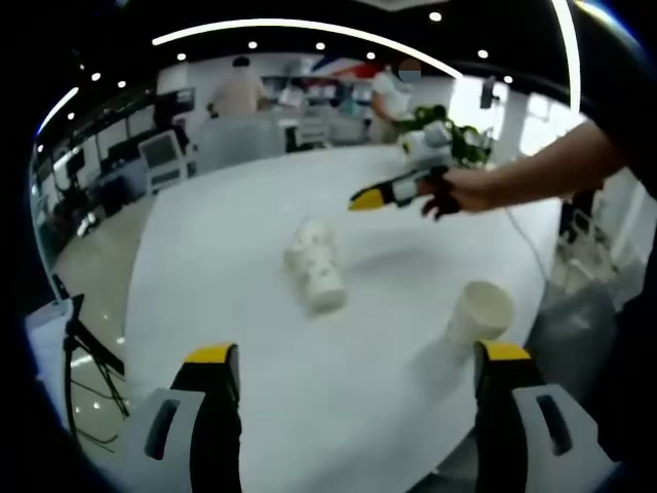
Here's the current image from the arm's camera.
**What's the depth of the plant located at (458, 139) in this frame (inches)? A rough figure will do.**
Its depth is about 26 in.

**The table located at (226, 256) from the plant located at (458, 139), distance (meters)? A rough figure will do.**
About 0.83 m.

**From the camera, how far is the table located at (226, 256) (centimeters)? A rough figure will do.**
40 cm.

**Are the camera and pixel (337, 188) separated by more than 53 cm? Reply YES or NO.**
YES.

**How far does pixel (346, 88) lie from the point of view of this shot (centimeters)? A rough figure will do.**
I'd say 389 cm.

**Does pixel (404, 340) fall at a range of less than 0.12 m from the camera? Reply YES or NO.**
NO.

